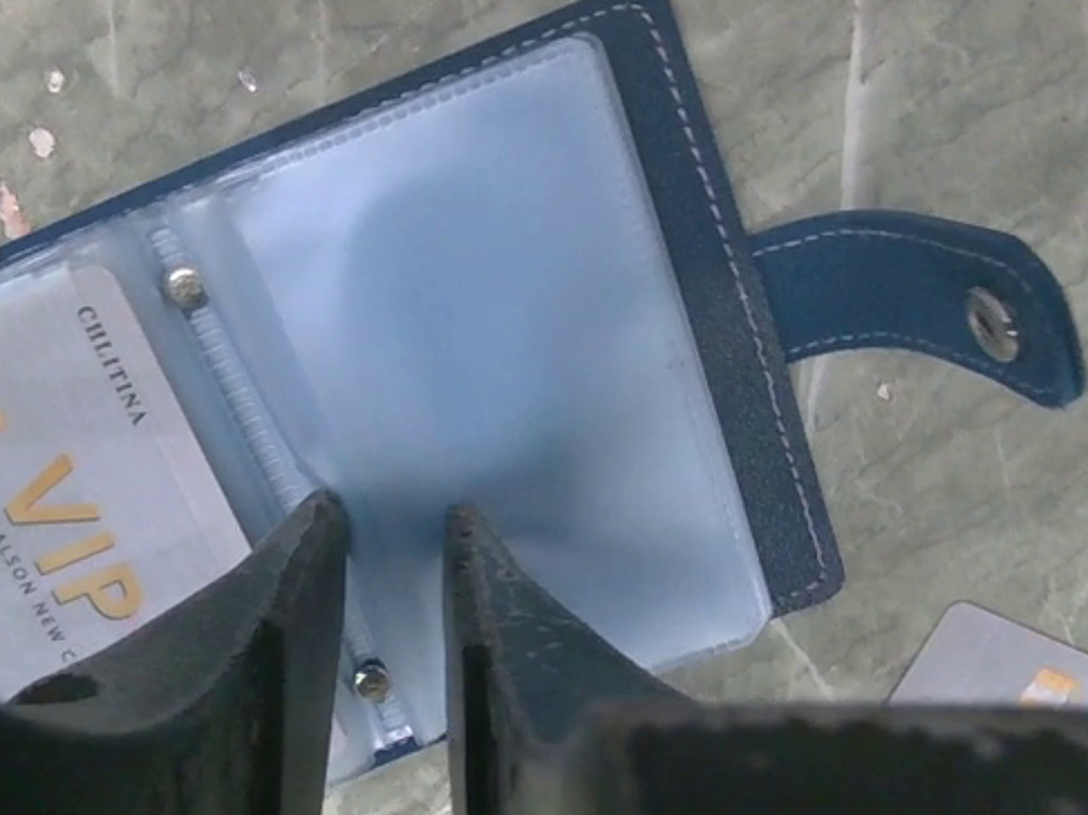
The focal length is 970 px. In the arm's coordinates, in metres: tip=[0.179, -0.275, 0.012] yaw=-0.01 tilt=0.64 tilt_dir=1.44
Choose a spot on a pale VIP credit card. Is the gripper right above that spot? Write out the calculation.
Pale VIP credit card: at (992, 663)
Going straight down, the gripper lands at: (394, 515)
Offset right in the picture ≈ 0.107 m
Offset up in the picture ≈ -0.033 m
Picture right, in the arm's axes = (cos(yaw), sin(yaw)) = (cos(-0.01), sin(-0.01)) = (1.000, -0.010)
Picture up, in the arm's axes = (-sin(yaw), cos(yaw)) = (0.010, 1.000)
Move = offset right × picture right + offset up × picture up = 0.107 × (1.000, -0.010) + (-0.033) × (0.010, 1.000) = (0.107, -0.034) m
Target = tip + move = (0.179, -0.275) + (0.107, -0.034) = (0.286, -0.309) m
Distance to move = √(0.107² + (-0.034)²) = 0.112 m
Lined up (within 0.02 m)? 0.112 ≥ 0.02, so no
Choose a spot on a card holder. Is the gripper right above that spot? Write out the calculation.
Card holder: at (419, 312)
Going straight down, the gripper lands at: (394, 515)
Offset right in the picture ≈ 0.004 m
Offset up in the picture ≈ 0.032 m
Picture right, in the arm's axes = (cos(yaw), sin(yaw)) = (cos(-0.01), sin(-0.01)) = (1.000, -0.010)
Picture up, in the arm's axes = (-sin(yaw), cos(yaw)) = (0.010, 1.000)
Move = offset right × picture right + offset up × picture up = 0.004 × (1.000, -0.010) + 0.032 × (0.010, 1.000) = (0.004, 0.032) m
Target = tip + move = (0.179, -0.275) + (0.004, 0.032) = (0.183, -0.243) m
Distance to move = √(0.004² + 0.032²) = 0.032 m
Lined up (within 0.02 m)? 0.032 ≥ 0.02, so no
